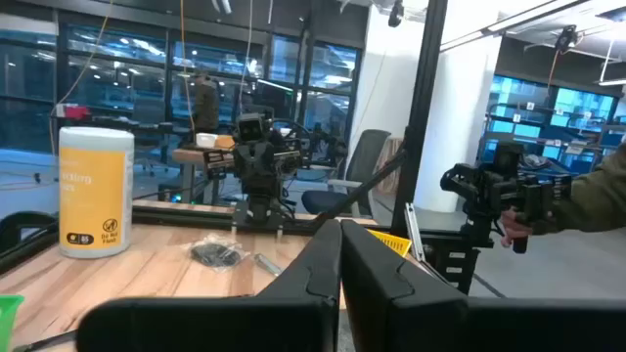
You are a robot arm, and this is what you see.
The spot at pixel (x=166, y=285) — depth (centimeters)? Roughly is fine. 48cm
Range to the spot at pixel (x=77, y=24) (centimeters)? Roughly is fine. 371cm
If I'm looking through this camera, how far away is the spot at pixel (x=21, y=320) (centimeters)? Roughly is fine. 37cm
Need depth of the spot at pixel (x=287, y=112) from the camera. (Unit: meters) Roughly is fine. 3.29m
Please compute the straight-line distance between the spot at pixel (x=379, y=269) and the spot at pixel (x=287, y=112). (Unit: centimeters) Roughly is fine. 331cm
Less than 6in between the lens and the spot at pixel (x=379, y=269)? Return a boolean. true
